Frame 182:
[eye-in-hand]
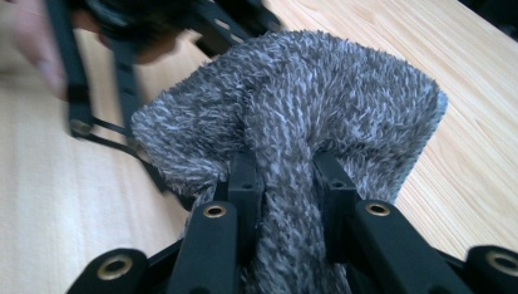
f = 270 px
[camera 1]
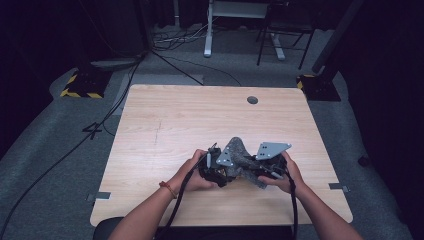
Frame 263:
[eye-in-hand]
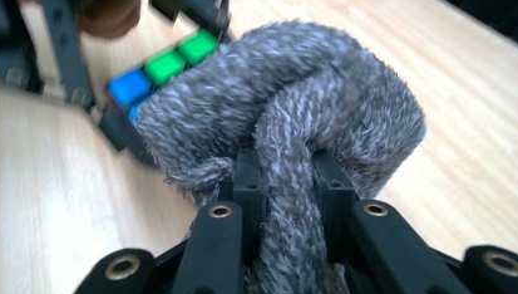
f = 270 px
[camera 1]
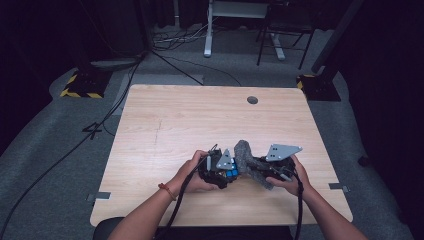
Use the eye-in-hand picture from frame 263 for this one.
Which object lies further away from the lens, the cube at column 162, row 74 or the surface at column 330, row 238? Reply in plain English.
The cube at column 162, row 74 is the more distant one.
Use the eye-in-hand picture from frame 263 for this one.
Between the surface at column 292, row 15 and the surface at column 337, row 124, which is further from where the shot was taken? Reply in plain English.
The surface at column 292, row 15 is the more distant one.
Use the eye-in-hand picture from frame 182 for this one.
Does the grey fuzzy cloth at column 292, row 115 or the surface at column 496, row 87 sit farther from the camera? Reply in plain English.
The surface at column 496, row 87 is further.
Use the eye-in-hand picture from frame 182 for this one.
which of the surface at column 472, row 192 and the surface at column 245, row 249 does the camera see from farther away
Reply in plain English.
Looks like the surface at column 472, row 192.
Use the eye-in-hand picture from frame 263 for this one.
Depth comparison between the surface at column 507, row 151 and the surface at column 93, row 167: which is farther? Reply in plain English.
The surface at column 507, row 151, by depth.
